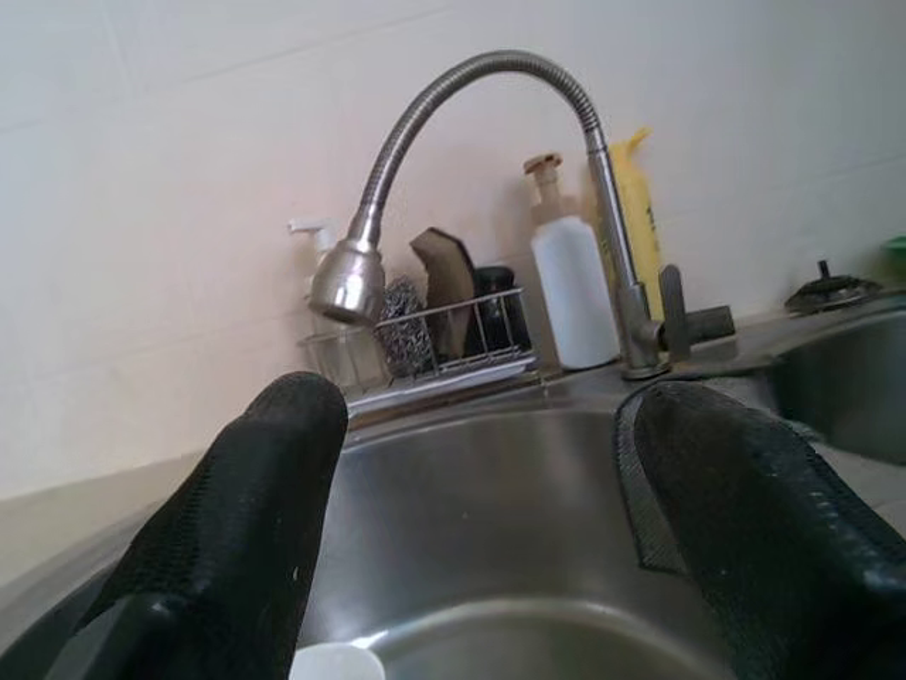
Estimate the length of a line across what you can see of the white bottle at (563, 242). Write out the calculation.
Real span ~ 18.9 cm
Endpoints: (543, 156), (593, 366)
Apparent span = sqrt((593 - 543)**2 + (366 - 156)**2) = 216 px
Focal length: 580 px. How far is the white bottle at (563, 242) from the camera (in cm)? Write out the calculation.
Depth = focal length * real span / apparent span = 580 * 18.9 / 216 = 50.8 cm
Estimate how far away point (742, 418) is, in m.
0.077
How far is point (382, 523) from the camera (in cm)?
44.4
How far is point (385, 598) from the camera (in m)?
0.434
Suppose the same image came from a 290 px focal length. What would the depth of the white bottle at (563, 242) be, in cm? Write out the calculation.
Depth = focal length * real span / apparent span = 290 * 18.9 / 216 = 25.4 cm
